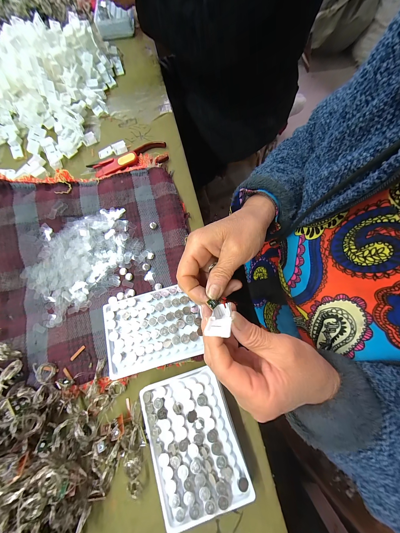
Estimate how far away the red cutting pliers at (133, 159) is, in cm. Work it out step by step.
Edges: (89, 166), (166, 147)
Physical span across the line of sight: about 14.7 cm
Span in the image = sqrt((166 - 89)^2 + (166 - 147)^2) = 79 px
Focal length: about 190 px
Distance = focal length * physical span / span in the image = 190 * 14.7 / 79 = 35.4 cm
